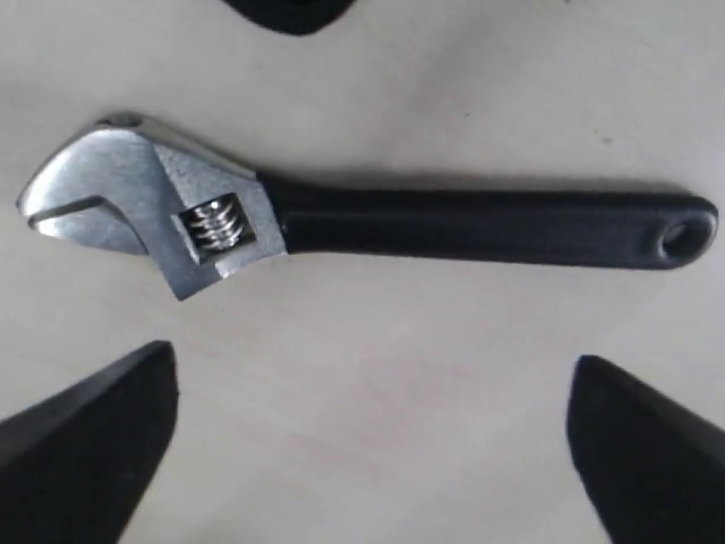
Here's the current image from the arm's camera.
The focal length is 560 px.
### Work out where to send the fingers, relative to themselves, to reach the wrench @ [375, 215]. Use centimeters.
Head 0.3 centimetres right, 2.9 centimetres up and 4.4 centimetres forward.

